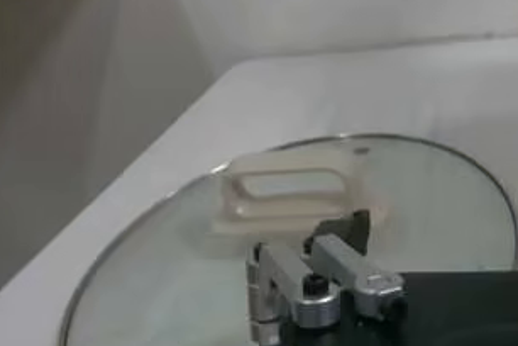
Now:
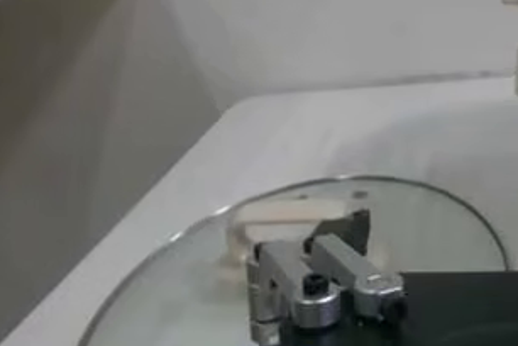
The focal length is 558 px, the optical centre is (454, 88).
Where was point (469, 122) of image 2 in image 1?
[473, 82]
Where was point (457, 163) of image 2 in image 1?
[461, 121]
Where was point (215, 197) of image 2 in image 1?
[210, 157]
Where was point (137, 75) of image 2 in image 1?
[131, 38]
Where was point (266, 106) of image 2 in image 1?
[264, 68]
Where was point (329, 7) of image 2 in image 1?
out of view
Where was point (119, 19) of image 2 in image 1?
out of view
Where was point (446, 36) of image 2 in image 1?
out of view
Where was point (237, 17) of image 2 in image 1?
out of view
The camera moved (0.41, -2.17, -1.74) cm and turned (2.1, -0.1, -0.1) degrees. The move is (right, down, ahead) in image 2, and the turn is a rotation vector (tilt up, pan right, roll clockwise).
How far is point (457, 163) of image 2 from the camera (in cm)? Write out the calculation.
Same point in image 1: (461, 121)
Lens distortion: small
With the camera's turn undone = (461, 121) rotated by (-2.1, 0.1, 0.1) degrees = (462, 142)
Disparity in y = 142 - 163 = -21 px
Pixels from centre = 142 - 88 = 54 px
Depth = (focal length * move down - pixels from centre * move ahead) / disparity = (558 * (-2.17) - 54 * (-1.74)) / (-21) = (-1210.86 - (-93.96)) / (-21) = -1116.9 / (-21) = 53.2 cm
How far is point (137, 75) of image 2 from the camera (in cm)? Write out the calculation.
Same point in image 1: (131, 38)
Lens distortion: small
With the camera's turn undone = (131, 38) rotated by (-2.1, 0.1, 0.1) degrees = (133, 58)
Disparity in y = 58 - 75 = -17 px
Pixels from centre = 58 - 88 = -30 px
Depth = (focal length * move down - pixels from centre * move ahead) / disparity = (558 * (-2.17) - (-30) * (-1.74)) / (-17) = (-1210.86 - 52.2) / (-17) = -1263.06 / (-17) = 74.3 cm
